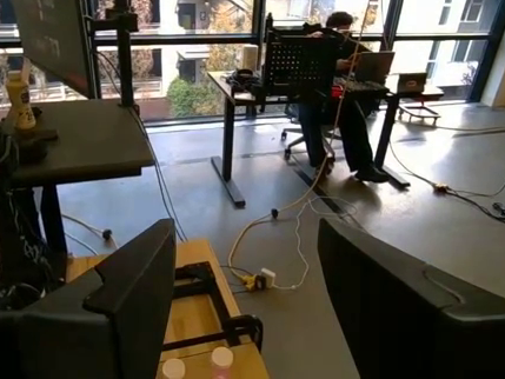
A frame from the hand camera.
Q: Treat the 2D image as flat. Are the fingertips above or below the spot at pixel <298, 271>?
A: above
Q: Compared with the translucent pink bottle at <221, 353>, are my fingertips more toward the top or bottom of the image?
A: top
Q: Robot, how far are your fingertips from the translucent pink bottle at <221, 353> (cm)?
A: 42.2
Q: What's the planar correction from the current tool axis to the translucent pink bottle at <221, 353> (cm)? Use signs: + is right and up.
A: -0.5, -32.8
